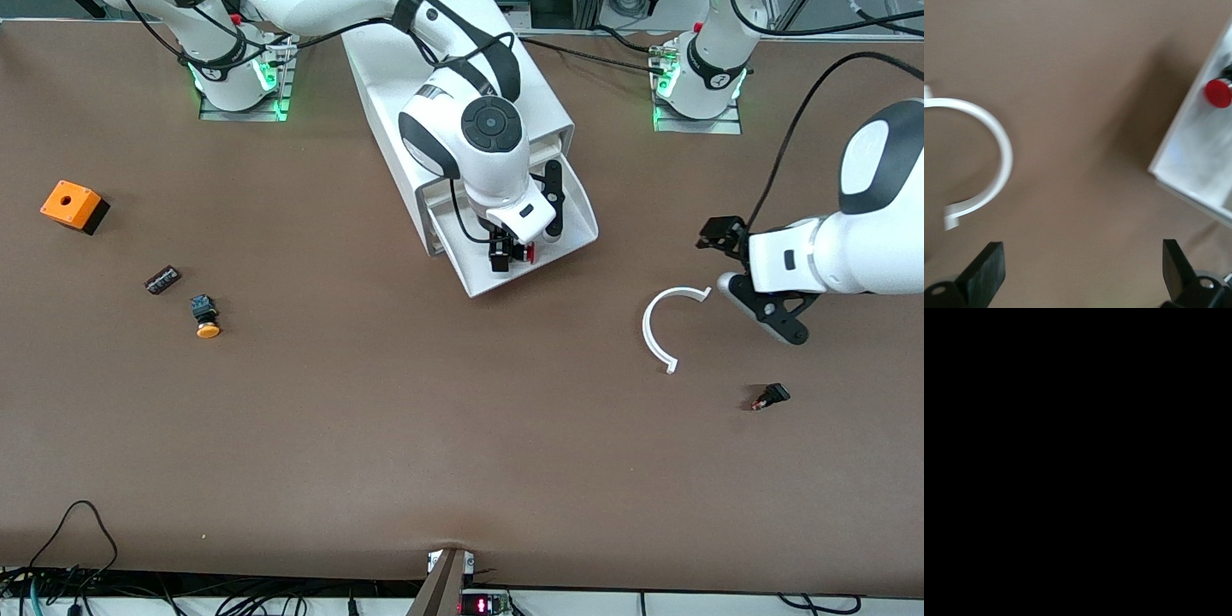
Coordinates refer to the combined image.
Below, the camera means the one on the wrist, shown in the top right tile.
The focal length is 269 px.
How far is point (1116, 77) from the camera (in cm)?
44.0
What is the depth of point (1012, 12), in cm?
34.9
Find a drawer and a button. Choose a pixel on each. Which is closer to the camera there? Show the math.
Drawer: pixel (1210, 170), depth: about 43.9 cm
Button: pixel (1219, 92), depth: about 36.2 cm
Depths: 36.2 < 43.9
Closer to the camera: button
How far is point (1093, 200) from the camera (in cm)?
48.5
